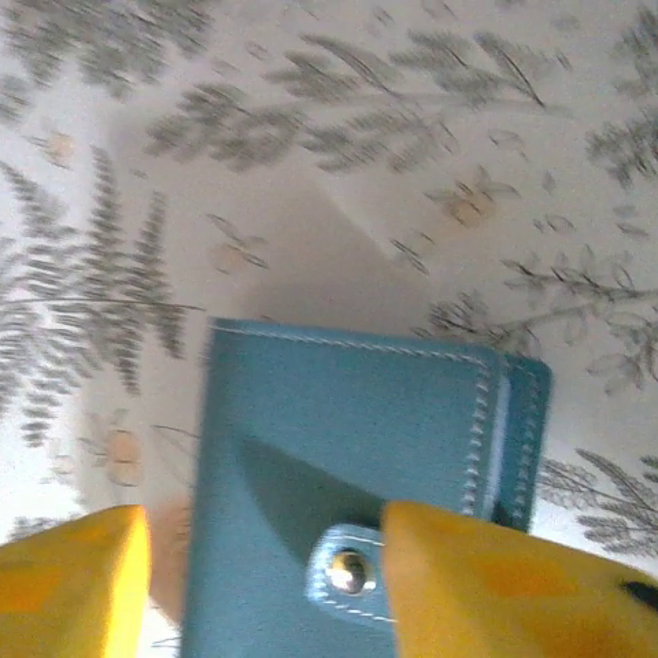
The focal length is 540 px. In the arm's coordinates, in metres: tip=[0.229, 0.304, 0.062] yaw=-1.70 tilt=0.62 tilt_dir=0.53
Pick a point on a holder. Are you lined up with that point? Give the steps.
Holder: pixel (352, 425)
Spot straight below the gripper: (318, 491)
Offset right in the image ≈ 0.009 m
Offset up in the image ≈ 0.014 m
Image right, in the arm's axes = (cos(yaw), sin(yaw)) = (cos(-1.70), sin(-1.70)) = (-0.129, -0.992)
Image up, in the arm's axes = (-sin(yaw), cos(yaw)) = (0.992, -0.129)
Move = offset right × image right + offset up × image up = 0.009 × (-0.129, -0.992) + 0.014 × (0.992, -0.129) = (0.013, -0.011) m
New position = tip + move = (0.229, 0.304) + (0.013, -0.011) = (0.242, 0.293) m
Distance to move = √(0.013² + (-0.011)²) = 0.017 m
Lined up (within 0.02 m)? 0.017 < 0.02, so yes
